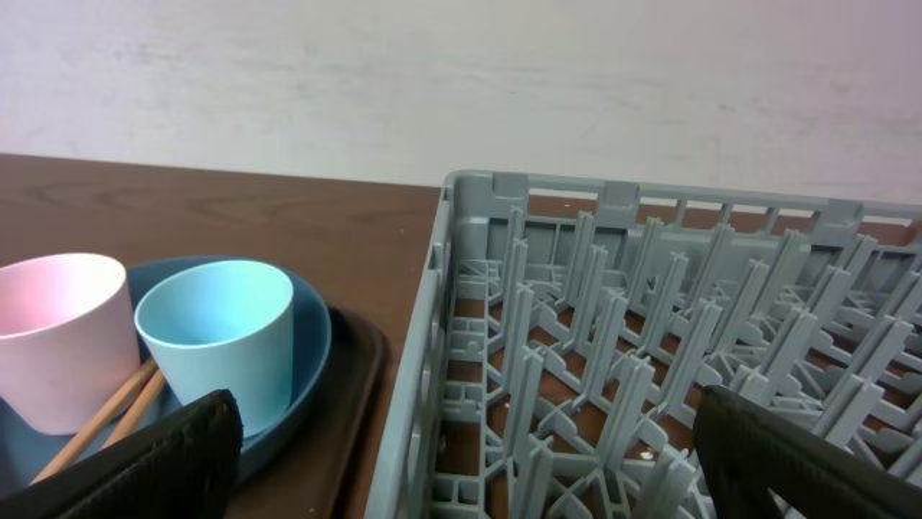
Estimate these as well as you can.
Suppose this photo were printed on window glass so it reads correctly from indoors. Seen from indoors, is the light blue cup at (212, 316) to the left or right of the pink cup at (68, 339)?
Right.
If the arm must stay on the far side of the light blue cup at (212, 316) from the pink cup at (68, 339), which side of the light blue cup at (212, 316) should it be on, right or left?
Right.
